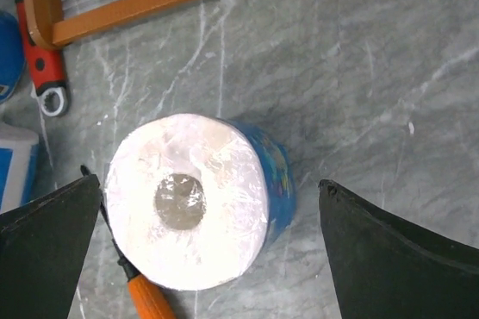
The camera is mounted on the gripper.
To centre the screwdriver at (156, 315) in the shot, which way should the camera pan, left or right?
left

In an image editor, if I drag the screwdriver at (156, 315) horizontally until it overlaps the gripper, which direction, left or right, do I drag?
right

